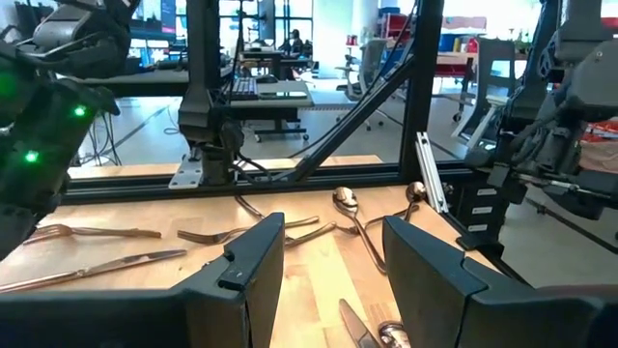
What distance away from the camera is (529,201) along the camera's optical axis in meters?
2.25

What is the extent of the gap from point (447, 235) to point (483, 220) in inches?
10.59

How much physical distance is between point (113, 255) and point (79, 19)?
272 mm

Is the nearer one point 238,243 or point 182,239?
point 238,243

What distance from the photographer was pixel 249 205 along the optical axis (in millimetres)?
517

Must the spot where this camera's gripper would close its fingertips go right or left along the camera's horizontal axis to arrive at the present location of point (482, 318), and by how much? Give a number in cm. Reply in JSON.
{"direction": "right", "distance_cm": 2.1}

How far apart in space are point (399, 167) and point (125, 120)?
13.578ft

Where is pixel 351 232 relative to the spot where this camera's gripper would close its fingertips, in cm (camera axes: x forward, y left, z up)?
(34.1, -4.8, -6.1)

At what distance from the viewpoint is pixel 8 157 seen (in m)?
0.28

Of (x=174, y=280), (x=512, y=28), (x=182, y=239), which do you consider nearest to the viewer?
(x=174, y=280)

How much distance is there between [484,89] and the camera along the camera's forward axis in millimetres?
2277

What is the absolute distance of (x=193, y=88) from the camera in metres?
0.49

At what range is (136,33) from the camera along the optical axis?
108.1 cm

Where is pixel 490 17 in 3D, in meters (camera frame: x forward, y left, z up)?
(3.493, -2.013, 1.795)

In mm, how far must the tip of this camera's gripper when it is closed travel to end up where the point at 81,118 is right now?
318

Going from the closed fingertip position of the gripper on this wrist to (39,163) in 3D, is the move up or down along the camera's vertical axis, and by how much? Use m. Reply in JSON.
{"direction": "up", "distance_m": 0.032}

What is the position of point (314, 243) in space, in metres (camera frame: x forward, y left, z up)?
(0.430, -0.004, -0.091)

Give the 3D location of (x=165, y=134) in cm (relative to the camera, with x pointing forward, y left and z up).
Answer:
(342.9, 160.8, 46.4)

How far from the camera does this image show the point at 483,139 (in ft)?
6.62

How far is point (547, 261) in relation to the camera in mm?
1646

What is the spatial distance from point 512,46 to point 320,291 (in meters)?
2.79

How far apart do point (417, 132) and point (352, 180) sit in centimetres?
14.7

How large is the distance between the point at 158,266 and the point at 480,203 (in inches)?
23.61

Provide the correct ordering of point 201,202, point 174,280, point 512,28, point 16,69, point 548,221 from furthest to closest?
point 512,28 > point 548,221 > point 201,202 > point 174,280 > point 16,69

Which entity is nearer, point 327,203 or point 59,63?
point 59,63

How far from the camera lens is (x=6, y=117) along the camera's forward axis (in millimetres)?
266

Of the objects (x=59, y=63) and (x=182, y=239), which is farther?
(x=182, y=239)
